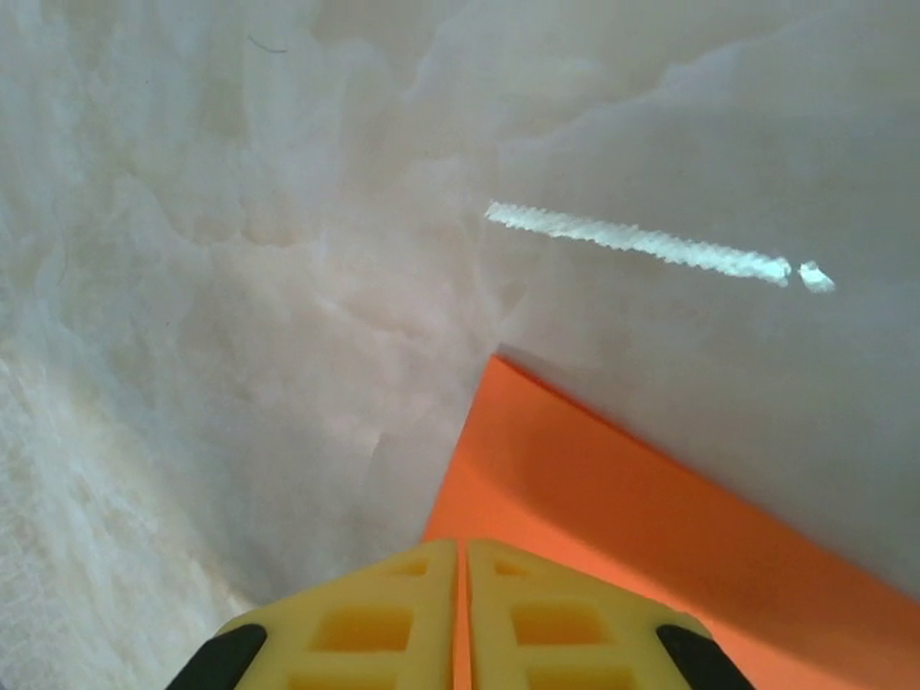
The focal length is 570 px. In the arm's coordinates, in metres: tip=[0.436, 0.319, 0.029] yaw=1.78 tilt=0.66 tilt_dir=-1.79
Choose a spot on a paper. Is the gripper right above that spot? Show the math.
Paper: pixel (647, 561)
Going straight down, the gripper lands at: (517, 521)
Error right in the picture: about 0.025 m
Error up in the picture: about 0.001 m
Picture right, in the arm's axes = (cos(yaw), sin(yaw)) = (cos(1.78), sin(1.78)) = (-0.208, 0.978)
Picture up, in the arm's axes = (-sin(yaw), cos(yaw)) = (-0.978, -0.208)
Move = error right * picture right + error up * picture up = 0.025 * (-0.208, 0.978) + 0.001 * (-0.978, -0.208) = (-0.006, 0.024) m
Target = tip + move = (0.436, 0.319) + (-0.006, 0.024) = (0.430, 0.343) m
Distance to move = sqrt((-0.006)^2 + 0.024^2) = 0.025 m
Lined up (within 0.02 m)? 0.025 >= 0.02, so no
